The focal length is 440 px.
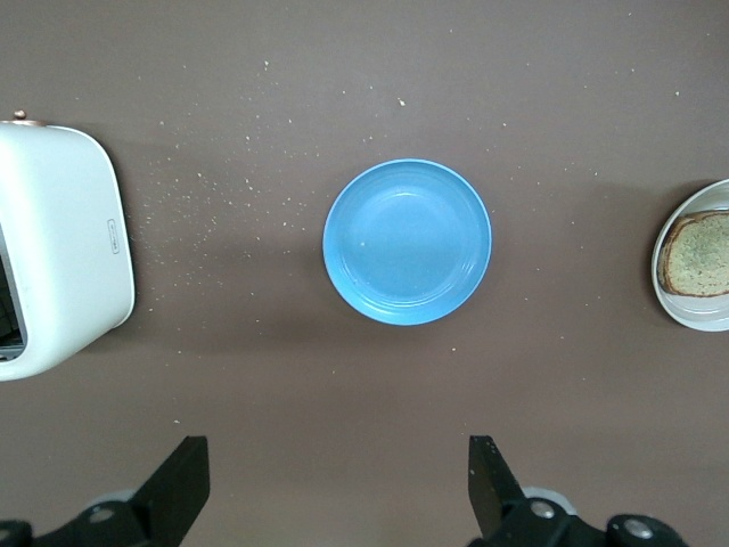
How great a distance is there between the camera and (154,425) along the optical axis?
585 mm

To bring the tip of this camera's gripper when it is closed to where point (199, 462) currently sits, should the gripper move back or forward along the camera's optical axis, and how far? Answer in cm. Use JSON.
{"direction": "back", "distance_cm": 2.1}

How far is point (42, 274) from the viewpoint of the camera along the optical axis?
0.37 meters

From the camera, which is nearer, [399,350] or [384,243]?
[384,243]

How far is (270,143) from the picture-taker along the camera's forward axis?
1.650 ft

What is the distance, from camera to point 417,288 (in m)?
0.55

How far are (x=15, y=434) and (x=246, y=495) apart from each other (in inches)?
12.32

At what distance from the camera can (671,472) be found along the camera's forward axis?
2.143 ft

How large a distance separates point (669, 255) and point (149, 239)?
636mm

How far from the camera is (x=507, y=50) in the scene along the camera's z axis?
19.37 inches

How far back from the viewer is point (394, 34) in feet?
1.58

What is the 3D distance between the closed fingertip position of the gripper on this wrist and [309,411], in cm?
45.1

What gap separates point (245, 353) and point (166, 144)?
26.8cm

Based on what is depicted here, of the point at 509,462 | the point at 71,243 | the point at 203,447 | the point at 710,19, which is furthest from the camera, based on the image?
the point at 509,462

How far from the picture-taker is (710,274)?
1.856ft

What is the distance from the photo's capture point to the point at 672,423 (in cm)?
63.1

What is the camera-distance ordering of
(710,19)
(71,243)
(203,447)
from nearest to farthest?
1. (203,447)
2. (71,243)
3. (710,19)

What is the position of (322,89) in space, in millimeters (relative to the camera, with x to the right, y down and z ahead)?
(-51, -211, 491)

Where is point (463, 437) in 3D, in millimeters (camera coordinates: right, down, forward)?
(132, 223, 617)

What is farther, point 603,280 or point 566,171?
point 603,280

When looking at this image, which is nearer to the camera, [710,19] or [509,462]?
[710,19]

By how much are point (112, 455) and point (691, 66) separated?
34.45 inches

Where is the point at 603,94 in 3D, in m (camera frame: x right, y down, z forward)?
(0.273, -0.215, 0.510)

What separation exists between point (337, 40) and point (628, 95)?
1.123ft

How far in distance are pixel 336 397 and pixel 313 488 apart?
149mm

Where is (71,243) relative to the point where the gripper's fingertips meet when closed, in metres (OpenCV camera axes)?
(-0.263, -0.094, 0.237)

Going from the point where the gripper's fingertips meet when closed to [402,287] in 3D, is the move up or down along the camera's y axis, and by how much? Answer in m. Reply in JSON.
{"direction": "up", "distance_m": 0.051}
